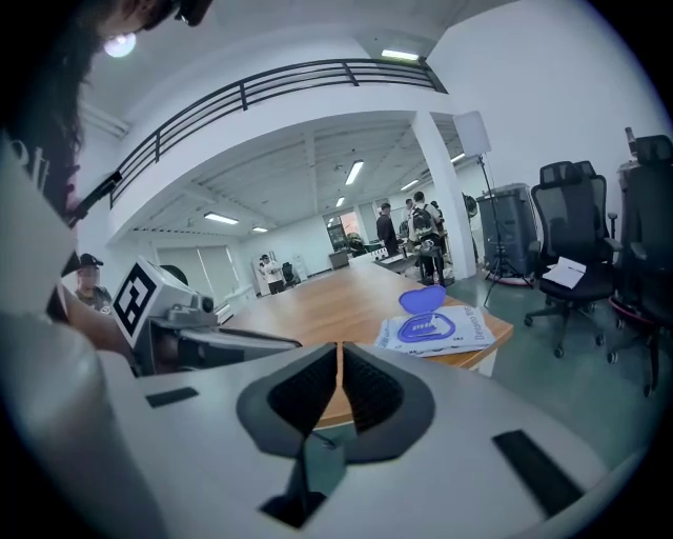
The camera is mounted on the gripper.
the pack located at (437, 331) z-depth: 0.26 m
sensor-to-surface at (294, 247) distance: 5.17 m
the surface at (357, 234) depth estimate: 5.02 m
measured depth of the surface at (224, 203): 2.83 m
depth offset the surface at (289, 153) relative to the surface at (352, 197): -2.49 m
